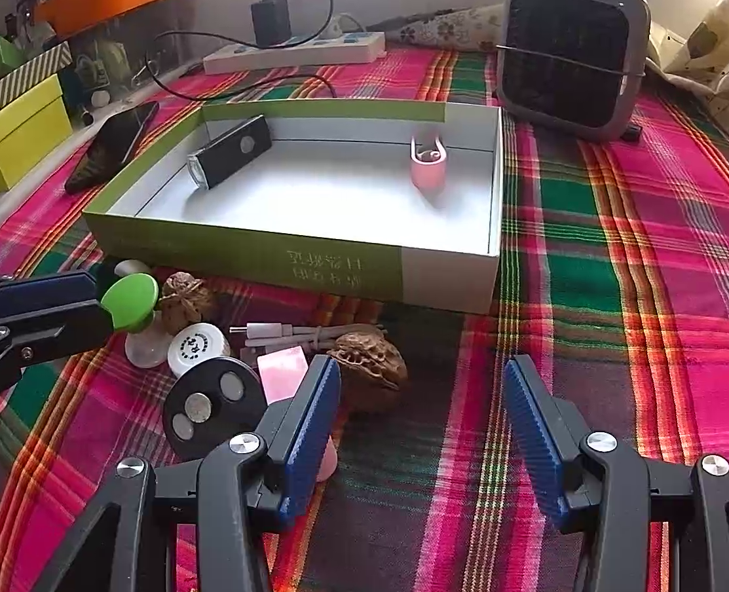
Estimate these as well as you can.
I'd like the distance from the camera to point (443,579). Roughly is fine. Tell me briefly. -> Somewhere near 10 cm.
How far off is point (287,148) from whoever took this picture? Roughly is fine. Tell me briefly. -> Depth: 29 cm.
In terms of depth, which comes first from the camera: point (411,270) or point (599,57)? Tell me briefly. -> Point (411,270) is in front.
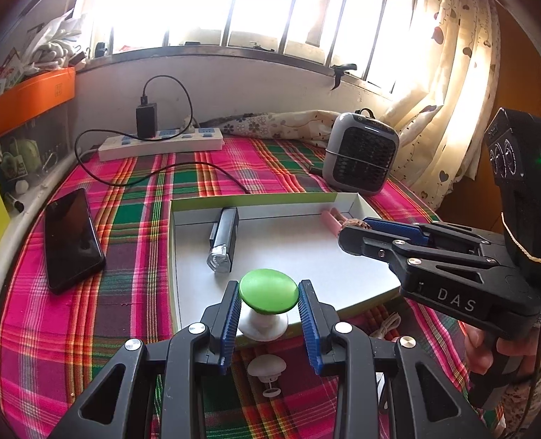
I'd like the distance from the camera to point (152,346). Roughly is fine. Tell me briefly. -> Somewhere near 6 cm.
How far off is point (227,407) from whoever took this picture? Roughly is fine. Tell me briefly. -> Depth: 10 cm.
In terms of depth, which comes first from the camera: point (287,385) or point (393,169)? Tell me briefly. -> Point (287,385) is in front.
